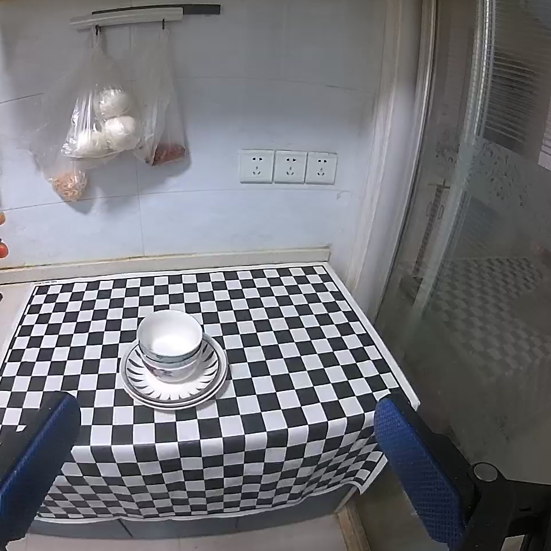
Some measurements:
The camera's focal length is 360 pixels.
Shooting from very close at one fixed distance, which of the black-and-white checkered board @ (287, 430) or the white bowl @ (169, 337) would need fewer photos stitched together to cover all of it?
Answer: the white bowl
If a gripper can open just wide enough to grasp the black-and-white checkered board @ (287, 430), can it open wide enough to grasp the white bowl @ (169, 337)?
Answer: yes
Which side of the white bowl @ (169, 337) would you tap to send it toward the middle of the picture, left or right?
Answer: left
